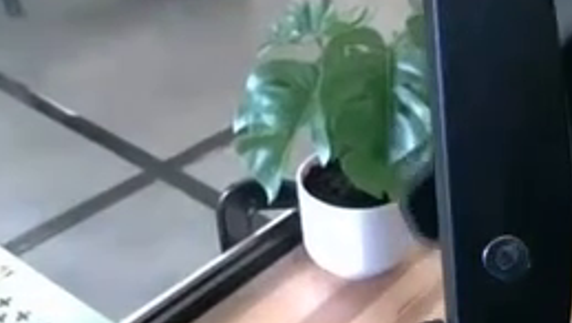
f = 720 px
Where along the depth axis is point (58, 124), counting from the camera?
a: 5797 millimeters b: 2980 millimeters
b
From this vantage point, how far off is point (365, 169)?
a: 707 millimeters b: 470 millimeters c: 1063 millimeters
b
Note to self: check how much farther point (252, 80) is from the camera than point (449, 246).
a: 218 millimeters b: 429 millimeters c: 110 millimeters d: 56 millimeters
b
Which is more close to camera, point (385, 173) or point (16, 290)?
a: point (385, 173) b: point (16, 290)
b
